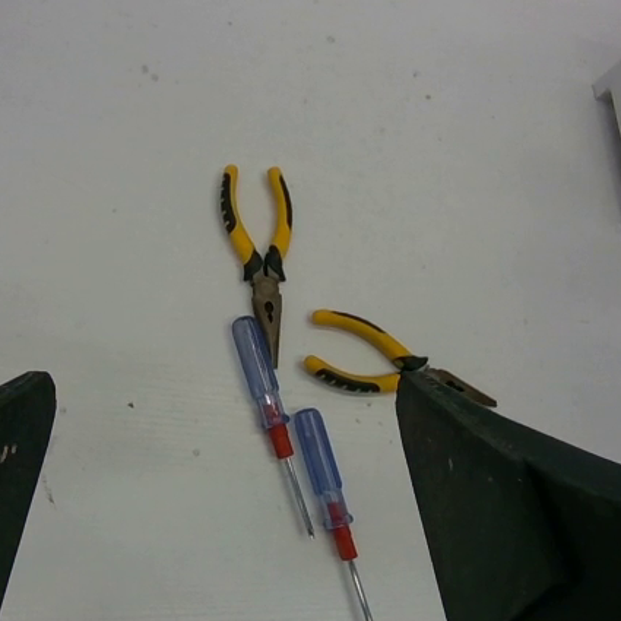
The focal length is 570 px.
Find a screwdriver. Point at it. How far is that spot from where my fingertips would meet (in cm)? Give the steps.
Where the fingertips would meet: pixel (223, 383), depth ≈ 14.9 cm
Screwdriver: pixel (247, 335), depth ≈ 40.4 cm
Ahead = object depth - fingertip depth = 40.4 - 14.9 = 25.5 cm
Right of the fingertips ≈ 0.7 cm
Down from the fingertips ≈ -0.6 cm
Straight-line distance = sqrt(ahead^2 + right^2 + down^2) = sqrt(25.5^2 + 0.7^2 + (-0.6)^2) = 25.5 cm
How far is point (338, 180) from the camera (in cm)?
48.0
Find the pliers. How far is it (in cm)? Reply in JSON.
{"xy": [263, 272], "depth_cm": 42.8}
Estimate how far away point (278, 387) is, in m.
0.40
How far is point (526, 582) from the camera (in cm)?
8.2
